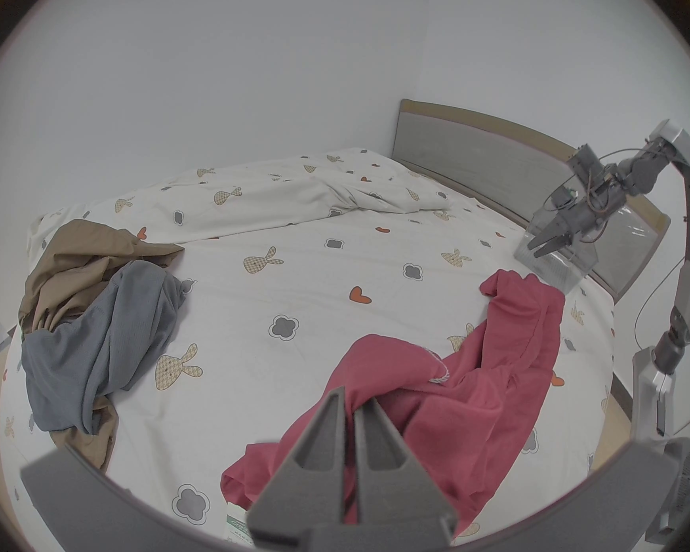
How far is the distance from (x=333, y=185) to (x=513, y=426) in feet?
2.130

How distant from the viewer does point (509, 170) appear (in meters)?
0.713

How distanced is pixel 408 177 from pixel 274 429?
85.2cm

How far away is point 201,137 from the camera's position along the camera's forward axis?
0.637 metres

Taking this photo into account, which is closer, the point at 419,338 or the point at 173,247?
the point at 419,338

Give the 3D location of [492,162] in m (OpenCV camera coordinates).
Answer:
(0.690, -0.540, 0.765)

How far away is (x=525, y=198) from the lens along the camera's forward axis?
2.298ft

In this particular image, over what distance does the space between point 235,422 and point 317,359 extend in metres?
0.136

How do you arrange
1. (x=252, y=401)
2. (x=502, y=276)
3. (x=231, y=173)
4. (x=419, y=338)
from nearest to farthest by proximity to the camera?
(x=252, y=401)
(x=419, y=338)
(x=502, y=276)
(x=231, y=173)

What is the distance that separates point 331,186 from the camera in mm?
568

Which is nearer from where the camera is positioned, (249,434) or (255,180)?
(249,434)

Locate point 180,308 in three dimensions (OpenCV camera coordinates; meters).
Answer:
(-0.297, 0.055, 0.306)

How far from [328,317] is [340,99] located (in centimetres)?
110.0

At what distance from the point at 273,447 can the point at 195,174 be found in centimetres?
93.3

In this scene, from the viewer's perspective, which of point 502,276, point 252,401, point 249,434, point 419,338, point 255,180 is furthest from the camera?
point 255,180

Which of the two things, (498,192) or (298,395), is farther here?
(498,192)

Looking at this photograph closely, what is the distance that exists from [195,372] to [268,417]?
4.98 inches

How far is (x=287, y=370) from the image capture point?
0.255 m

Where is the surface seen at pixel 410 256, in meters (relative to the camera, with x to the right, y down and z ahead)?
(0.153, -0.047, 0.469)

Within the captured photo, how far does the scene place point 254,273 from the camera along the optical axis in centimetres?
38.8

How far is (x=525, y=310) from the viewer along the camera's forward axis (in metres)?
0.270

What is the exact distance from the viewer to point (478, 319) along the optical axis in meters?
0.342

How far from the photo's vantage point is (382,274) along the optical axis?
1.356 ft
